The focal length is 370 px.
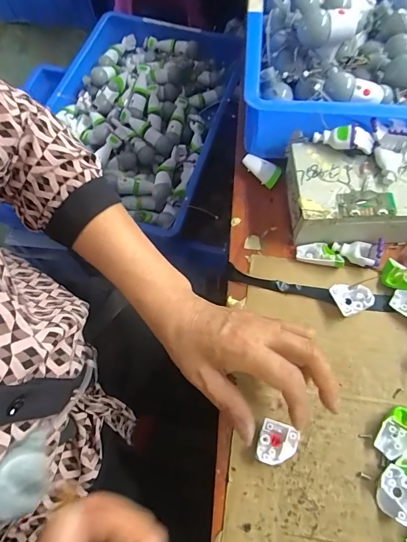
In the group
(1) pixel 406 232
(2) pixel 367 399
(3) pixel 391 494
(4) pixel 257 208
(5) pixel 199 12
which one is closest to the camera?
(3) pixel 391 494

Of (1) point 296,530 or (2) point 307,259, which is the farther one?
(2) point 307,259

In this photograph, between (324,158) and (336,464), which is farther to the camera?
(324,158)

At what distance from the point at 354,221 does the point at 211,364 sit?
0.192 meters

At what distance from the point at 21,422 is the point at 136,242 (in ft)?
0.529

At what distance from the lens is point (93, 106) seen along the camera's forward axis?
801mm

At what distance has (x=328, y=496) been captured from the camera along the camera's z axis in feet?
0.944

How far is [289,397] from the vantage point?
24.7 centimetres

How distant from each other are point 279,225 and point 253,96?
0.428ft

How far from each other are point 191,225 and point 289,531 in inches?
27.93

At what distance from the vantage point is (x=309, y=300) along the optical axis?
0.354 meters

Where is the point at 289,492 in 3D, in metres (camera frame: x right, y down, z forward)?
(0.069, 0.176, 0.290)

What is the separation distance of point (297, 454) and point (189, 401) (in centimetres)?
36.3

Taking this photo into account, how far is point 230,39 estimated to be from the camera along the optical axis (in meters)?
0.902

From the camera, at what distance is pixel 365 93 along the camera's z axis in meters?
0.390

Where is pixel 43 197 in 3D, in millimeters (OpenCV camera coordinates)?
(-133, -61, 308)

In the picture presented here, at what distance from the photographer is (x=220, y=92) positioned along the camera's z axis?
870mm

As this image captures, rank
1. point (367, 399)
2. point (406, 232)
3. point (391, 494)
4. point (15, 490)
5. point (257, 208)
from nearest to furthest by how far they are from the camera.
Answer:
1. point (15, 490)
2. point (391, 494)
3. point (367, 399)
4. point (406, 232)
5. point (257, 208)

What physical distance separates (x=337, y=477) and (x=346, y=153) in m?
0.294

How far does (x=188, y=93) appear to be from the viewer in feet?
2.844

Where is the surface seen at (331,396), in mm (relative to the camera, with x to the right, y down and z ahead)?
(92, 90, 261)

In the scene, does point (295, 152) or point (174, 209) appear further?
point (174, 209)

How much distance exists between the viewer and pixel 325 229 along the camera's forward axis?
0.356m
